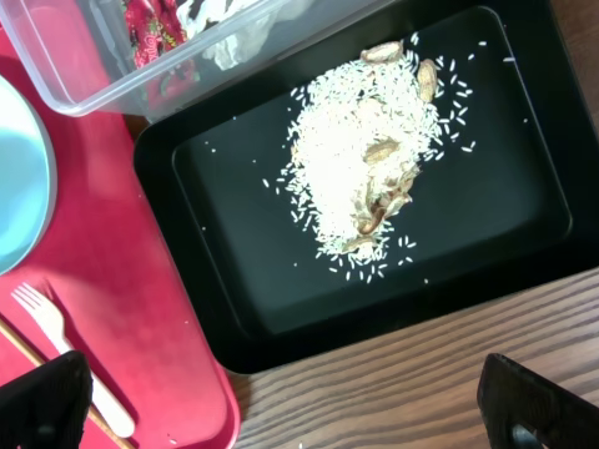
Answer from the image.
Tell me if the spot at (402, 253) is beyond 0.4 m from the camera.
no

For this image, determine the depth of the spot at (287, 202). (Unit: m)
It's 0.299 m away.

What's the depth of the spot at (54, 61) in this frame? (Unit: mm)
226 mm from the camera.

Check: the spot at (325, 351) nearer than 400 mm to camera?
yes

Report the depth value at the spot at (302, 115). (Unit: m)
It's about 0.289 m away.

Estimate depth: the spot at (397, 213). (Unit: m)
Estimated at 0.288 m.

